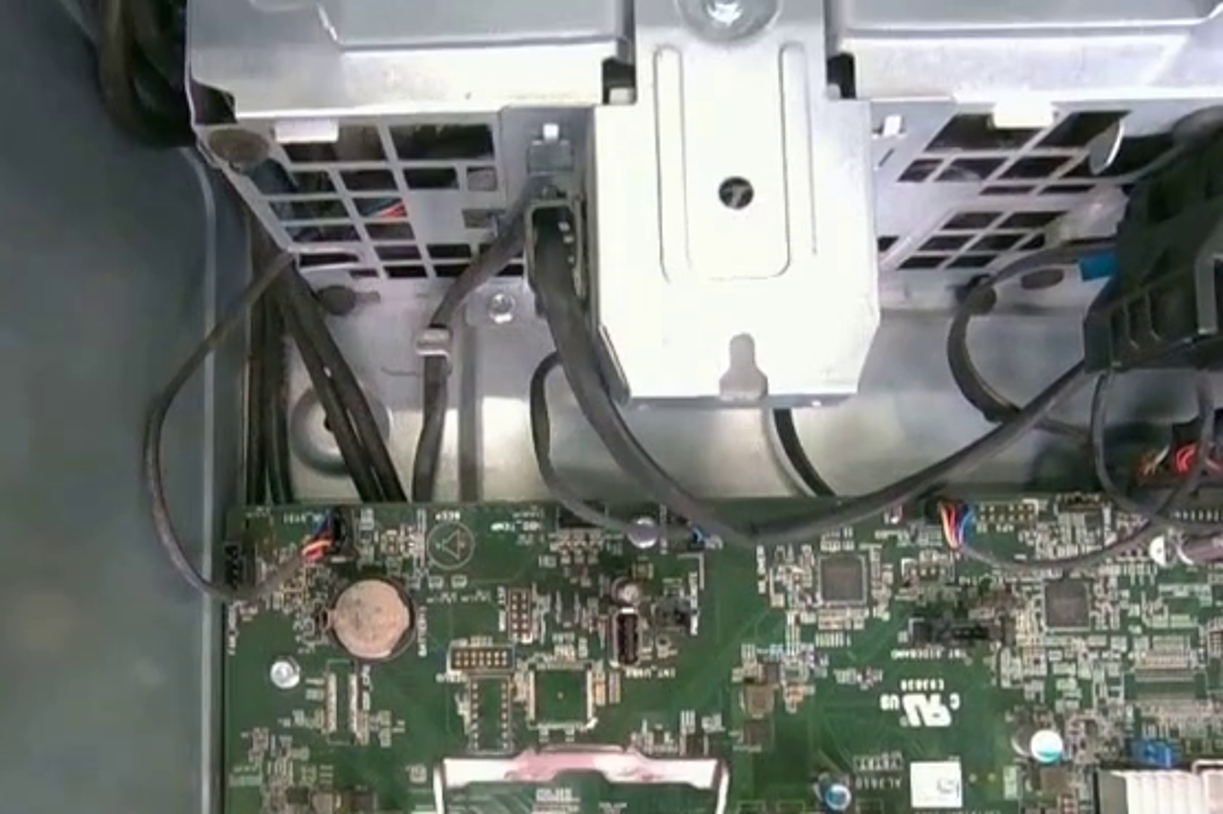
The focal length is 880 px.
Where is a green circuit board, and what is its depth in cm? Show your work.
Pixel: (869, 678)
Opposite edges: (225, 728), (1094, 788)
Size in the image = sqrt((1094 - 225)^2 + (788 - 728)^2) = 871 px
True size: about 22.6 cm
Depth = focal length * true size / size in the image = 880 * 22.6 / 871 = 22.8 cm
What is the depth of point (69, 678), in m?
0.16
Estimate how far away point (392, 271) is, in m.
0.23
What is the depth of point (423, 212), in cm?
19.9
